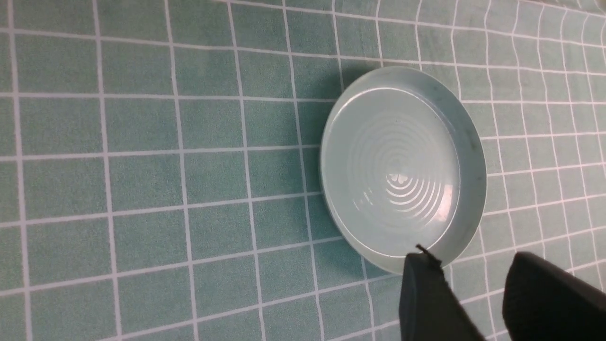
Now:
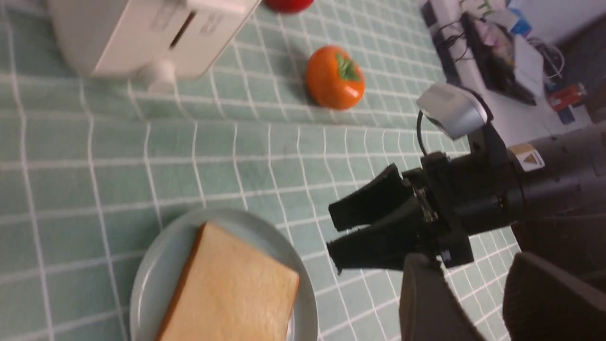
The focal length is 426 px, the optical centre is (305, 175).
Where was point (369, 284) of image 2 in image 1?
[538, 182]
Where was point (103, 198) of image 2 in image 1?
[293, 46]
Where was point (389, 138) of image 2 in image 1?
[591, 24]
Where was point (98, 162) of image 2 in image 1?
[291, 7]
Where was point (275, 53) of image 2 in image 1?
out of view
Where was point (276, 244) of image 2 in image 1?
[451, 118]
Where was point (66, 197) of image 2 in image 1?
[263, 38]
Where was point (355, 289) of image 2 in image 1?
[521, 184]
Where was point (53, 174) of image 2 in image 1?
[253, 14]
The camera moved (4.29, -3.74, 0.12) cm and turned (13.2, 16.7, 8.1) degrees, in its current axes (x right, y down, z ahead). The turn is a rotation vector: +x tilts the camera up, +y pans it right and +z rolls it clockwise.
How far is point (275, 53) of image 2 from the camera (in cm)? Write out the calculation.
Same point in image 1: out of view, so can't triangulate
Estimated depth ≈ 61.3 cm
